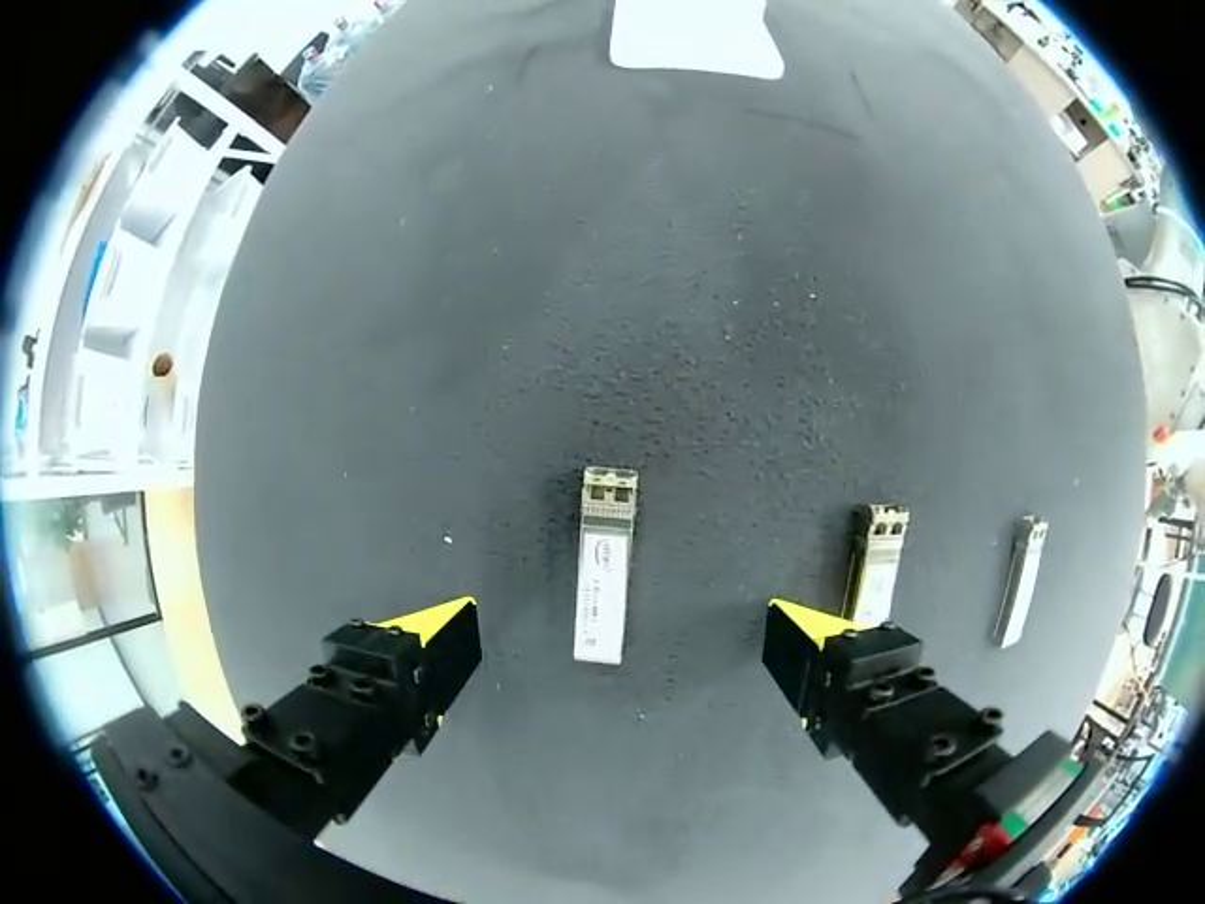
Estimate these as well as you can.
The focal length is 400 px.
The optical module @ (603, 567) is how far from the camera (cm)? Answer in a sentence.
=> The camera sees the optical module @ (603, 567) at a depth of 10.5 cm.
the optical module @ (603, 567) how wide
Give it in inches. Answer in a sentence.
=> The optical module @ (603, 567) is approximately 0.5 in in width.
